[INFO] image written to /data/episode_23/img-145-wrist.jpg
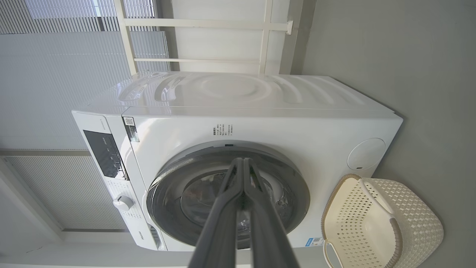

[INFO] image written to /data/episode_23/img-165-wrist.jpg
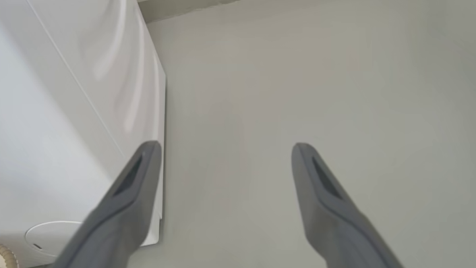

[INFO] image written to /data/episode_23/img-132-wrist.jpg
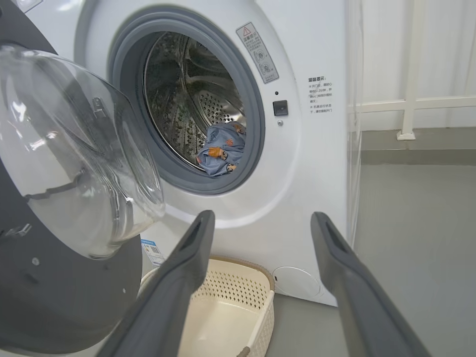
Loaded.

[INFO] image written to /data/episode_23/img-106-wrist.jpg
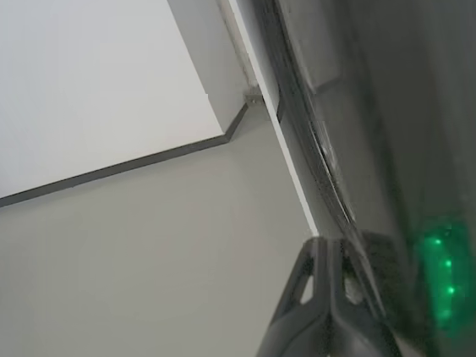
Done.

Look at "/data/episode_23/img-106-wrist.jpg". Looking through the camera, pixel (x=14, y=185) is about 1902 mm away.
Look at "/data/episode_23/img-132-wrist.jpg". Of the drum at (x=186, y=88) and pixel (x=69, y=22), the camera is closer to pixel (x=69, y=22).
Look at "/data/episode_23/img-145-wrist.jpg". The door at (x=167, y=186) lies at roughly 447 mm from the camera.
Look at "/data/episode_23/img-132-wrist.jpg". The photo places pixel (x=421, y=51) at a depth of 789 mm.
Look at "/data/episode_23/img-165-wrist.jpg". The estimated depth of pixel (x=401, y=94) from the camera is 583 mm.
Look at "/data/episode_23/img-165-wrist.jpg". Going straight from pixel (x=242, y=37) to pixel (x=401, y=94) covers 385 mm.
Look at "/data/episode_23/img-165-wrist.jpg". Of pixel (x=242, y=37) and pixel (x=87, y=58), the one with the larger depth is pixel (x=242, y=37).
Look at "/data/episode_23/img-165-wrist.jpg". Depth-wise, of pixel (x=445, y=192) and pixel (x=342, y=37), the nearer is pixel (x=445, y=192).
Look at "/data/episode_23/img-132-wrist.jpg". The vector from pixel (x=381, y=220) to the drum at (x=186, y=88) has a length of 707 mm.
